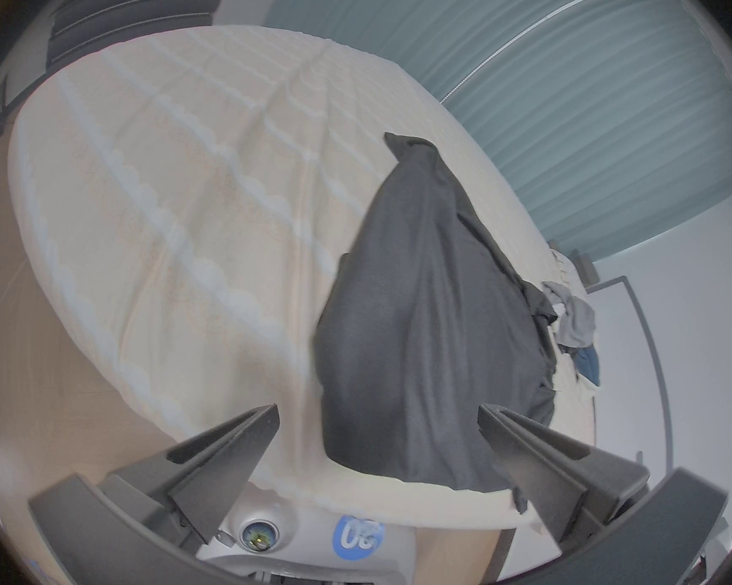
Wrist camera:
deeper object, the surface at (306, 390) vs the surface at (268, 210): surface at (268, 210)
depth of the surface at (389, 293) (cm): 17.8
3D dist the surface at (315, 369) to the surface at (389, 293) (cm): 8.5
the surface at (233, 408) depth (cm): 9.7
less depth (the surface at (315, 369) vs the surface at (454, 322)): surface at (315, 369)
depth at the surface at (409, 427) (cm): 14.3
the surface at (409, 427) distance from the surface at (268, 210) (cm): 19.4
